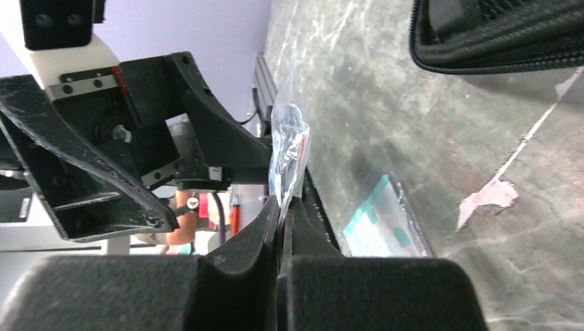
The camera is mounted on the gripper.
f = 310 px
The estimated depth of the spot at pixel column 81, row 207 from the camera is 0.193 meters.
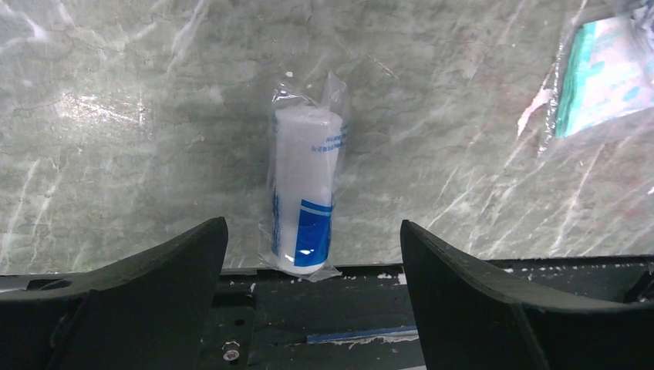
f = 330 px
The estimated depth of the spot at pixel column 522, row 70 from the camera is 0.185 meters.
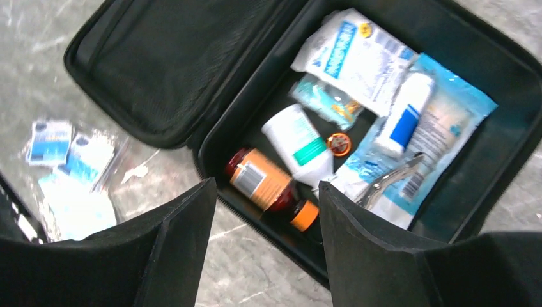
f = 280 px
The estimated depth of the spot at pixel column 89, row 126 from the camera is 0.324 meters.
